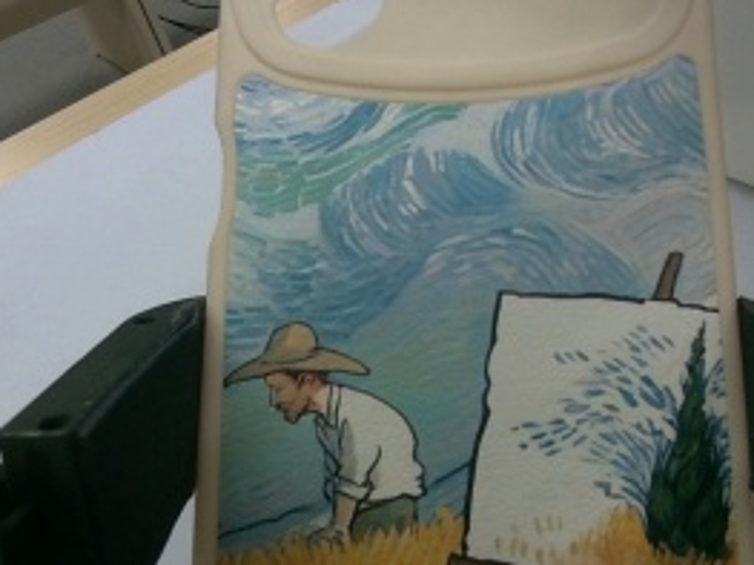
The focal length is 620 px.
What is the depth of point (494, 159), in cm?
8.3
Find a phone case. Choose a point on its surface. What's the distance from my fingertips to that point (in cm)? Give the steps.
Where the fingertips would meet: at (468, 328), depth ≈ 11.4 cm
Phone case: at (471, 466), depth ≈ 7.7 cm
Forward = object depth - fingertip depth = 7.7 - 11.4 = -3.7 cm
Right of the fingertips ≈ -0.3 cm
Down from the fingertips ≈ 1.5 cm
Distance = √(forward² + right² + down²) = √((-3.7)² + (-0.3)² + 1.5²) = 4.0 cm
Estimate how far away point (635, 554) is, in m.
0.079
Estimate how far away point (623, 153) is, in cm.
8.3
